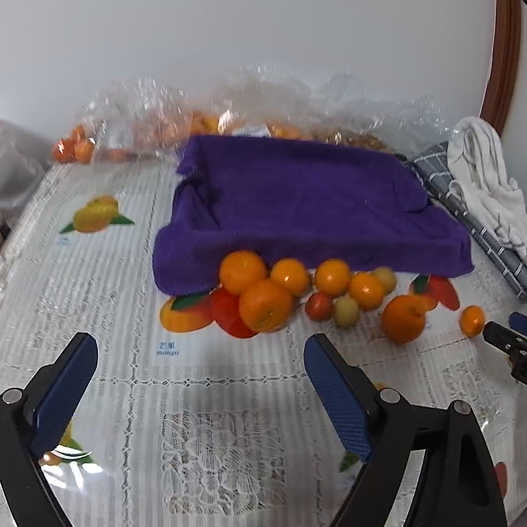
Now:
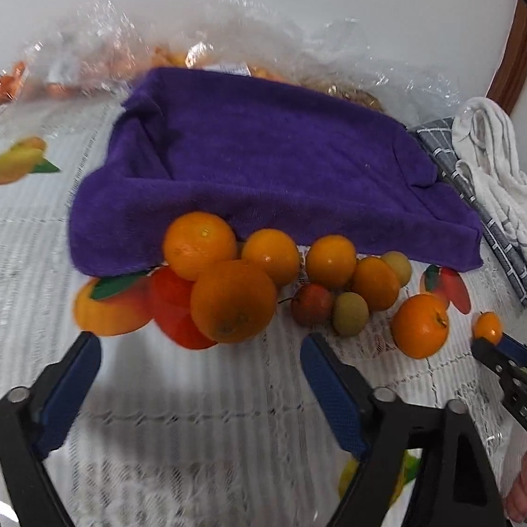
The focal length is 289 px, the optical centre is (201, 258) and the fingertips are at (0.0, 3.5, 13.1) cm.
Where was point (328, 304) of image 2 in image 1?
[330, 307]
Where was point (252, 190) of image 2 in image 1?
[274, 234]
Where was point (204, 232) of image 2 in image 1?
[245, 263]
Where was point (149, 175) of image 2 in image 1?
[205, 228]
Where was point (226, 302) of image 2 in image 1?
[261, 308]
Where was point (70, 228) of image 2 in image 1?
[153, 265]
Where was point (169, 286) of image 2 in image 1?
[223, 299]
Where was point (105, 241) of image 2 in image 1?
[179, 272]
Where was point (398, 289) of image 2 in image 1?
[384, 295]
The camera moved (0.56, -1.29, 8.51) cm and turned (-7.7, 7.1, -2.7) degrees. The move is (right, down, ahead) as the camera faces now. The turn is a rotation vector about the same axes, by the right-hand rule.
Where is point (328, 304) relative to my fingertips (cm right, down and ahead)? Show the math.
Match in image 1: (330, 307)
Lens distortion: too large to triangulate
Estimated depth: about 14.5 cm
Right of the camera: about 6.9 cm
Down from the camera: about 2.5 cm
Offset = (right, down, depth) - fingertips = (6.9, 2.5, 14.5) - (0.0, 3.5, 13.1) = (6.9, -1.0, 1.4) cm
Would closing now pinch that exact spot? no
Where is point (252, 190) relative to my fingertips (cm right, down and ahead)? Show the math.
Match in image 1: (274, 234)
Lens distortion: too large to triangulate
Estimated depth: about 15.7 cm
Right of the camera: about 2.9 cm
Down from the camera: about -3.8 cm
Offset = (right, down, depth) - fingertips = (2.9, -3.8, 15.7) - (0.0, 3.5, 13.1) = (2.9, -7.3, 2.6) cm
Would closing now pinch that exact spot? no
